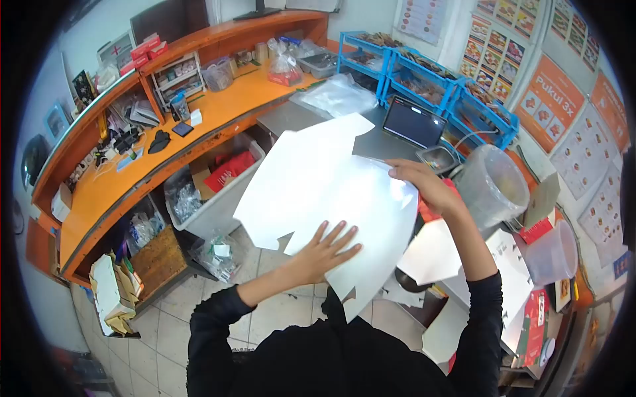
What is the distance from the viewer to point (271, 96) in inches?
35.52

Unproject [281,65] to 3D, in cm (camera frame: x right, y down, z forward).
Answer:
(-22.8, -70.1, 87.9)

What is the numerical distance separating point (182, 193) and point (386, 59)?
1.25m

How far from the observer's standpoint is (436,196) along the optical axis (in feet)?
0.79

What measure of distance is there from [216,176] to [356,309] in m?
1.09

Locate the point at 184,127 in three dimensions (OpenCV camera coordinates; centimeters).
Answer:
(-71.0, -36.3, 80.3)

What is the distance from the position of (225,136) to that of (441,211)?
3.010 feet

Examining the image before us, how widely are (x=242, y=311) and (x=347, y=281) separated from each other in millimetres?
202

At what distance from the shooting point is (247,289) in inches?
12.10

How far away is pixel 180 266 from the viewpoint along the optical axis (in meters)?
0.82

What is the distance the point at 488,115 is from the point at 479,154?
23.4 cm

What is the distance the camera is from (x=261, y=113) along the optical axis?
0.90 m

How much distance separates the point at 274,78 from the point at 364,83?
49.4 cm

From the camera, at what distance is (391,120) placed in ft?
2.56

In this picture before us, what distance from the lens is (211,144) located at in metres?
0.82

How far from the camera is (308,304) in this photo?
46.35 inches

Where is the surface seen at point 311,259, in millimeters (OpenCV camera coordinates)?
(-25, 105, 345)

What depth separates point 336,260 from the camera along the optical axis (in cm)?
35.0
